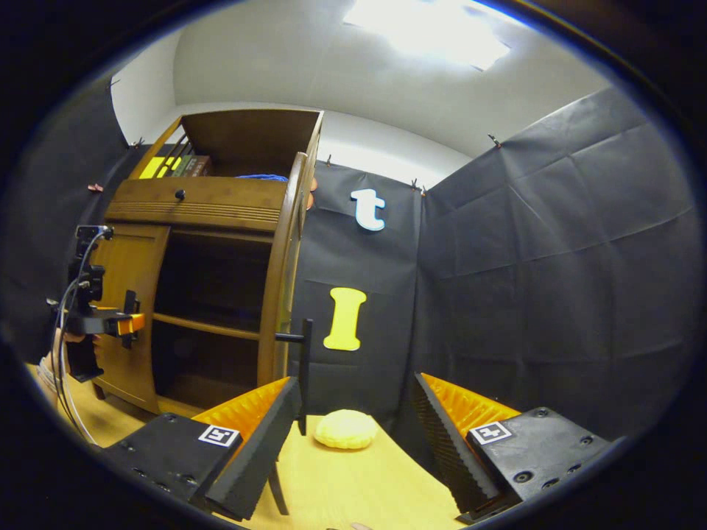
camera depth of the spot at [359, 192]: 121 cm.
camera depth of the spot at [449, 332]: 83 cm.
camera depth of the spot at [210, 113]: 58 cm.
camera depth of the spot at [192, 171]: 67 cm.
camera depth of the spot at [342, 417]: 52 cm.
